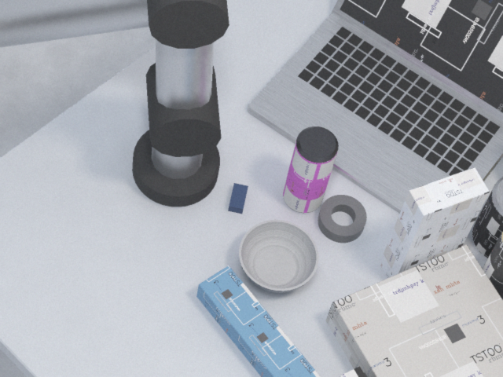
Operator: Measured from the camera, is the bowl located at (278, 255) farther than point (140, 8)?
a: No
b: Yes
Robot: b
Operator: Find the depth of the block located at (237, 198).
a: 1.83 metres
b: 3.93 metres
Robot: a
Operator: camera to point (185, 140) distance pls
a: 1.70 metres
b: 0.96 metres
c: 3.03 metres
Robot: a
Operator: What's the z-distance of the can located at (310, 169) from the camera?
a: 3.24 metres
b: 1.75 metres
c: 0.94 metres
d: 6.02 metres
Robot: b
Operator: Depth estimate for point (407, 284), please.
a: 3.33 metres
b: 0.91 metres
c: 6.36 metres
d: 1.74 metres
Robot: d
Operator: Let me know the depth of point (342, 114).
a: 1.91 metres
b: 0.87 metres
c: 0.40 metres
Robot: a
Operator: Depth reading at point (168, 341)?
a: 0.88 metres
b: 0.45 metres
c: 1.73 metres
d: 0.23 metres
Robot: c
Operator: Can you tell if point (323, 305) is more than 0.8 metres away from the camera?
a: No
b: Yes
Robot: b
